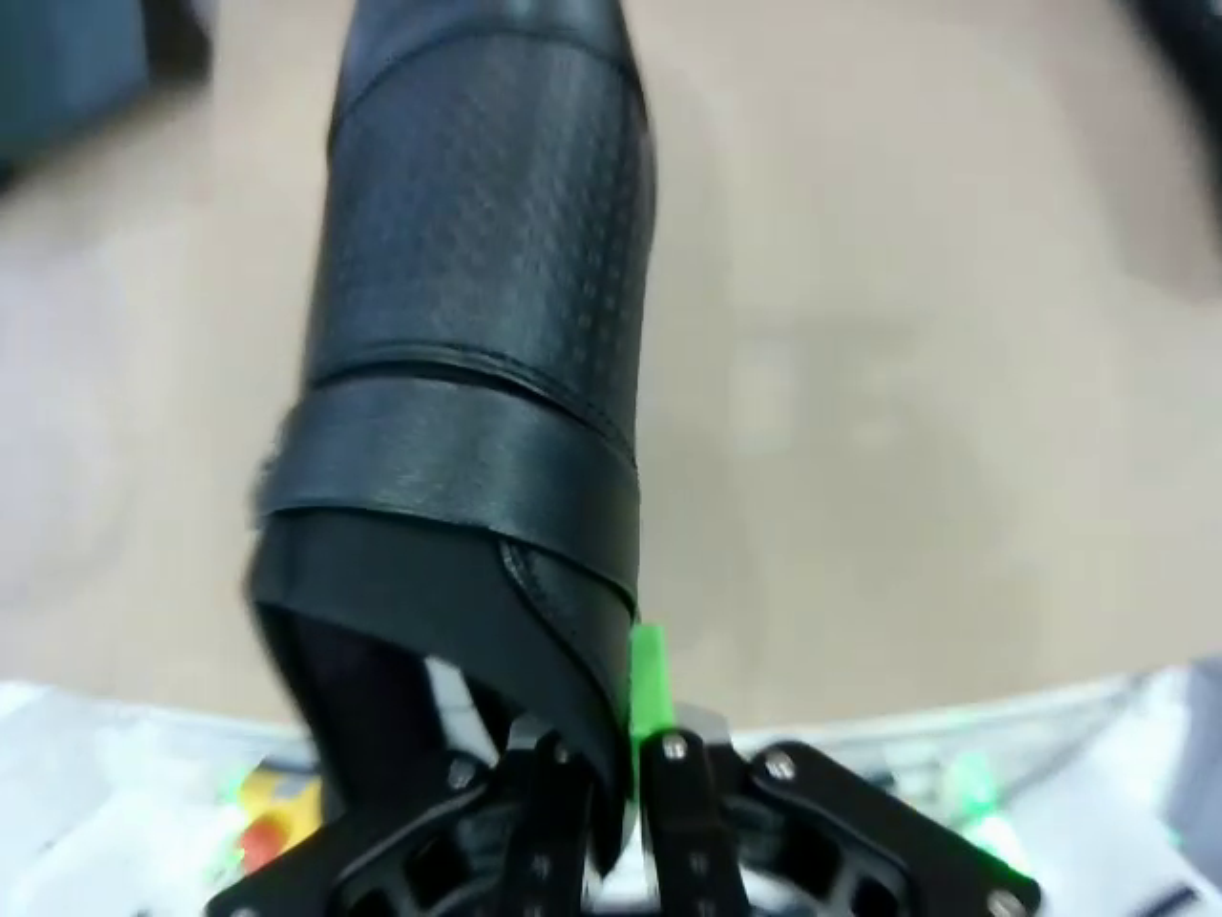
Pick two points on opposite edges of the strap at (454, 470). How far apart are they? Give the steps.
Actual size ≈ 6.0 cm
Edges: (286, 428), (638, 516)
Apparent size = √((638 − 286)² + (516 − 428)²) = 363 px
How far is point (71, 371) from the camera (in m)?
0.36
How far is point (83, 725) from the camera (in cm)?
48.0
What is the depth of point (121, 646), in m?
0.39
